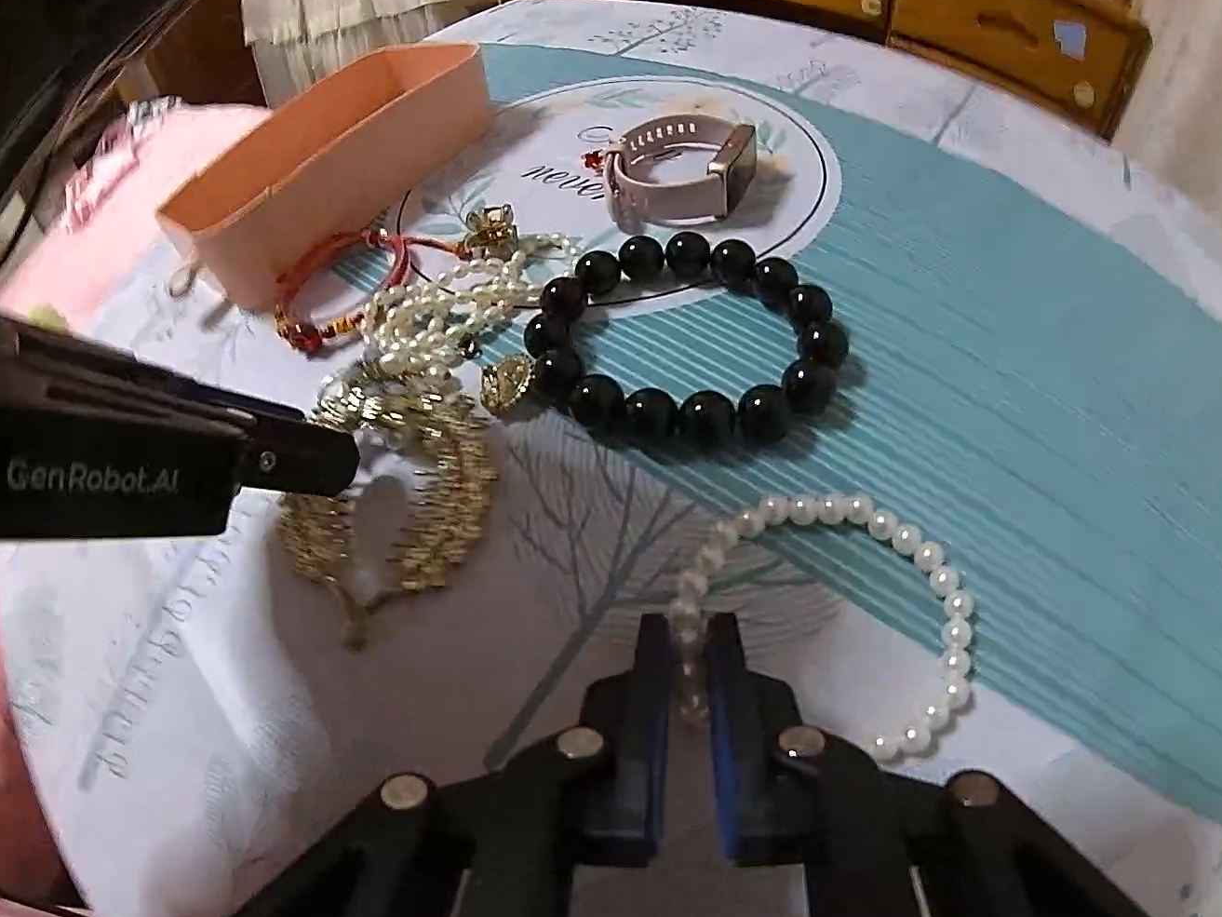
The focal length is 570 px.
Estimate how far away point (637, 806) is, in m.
0.066
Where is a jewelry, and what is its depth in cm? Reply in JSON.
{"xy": [706, 418], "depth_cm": 14.6}
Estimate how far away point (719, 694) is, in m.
0.091
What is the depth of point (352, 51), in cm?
103.1
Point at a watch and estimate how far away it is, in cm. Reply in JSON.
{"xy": [711, 195], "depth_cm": 18.7}
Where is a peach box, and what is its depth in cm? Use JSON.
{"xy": [313, 174], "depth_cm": 17.4}
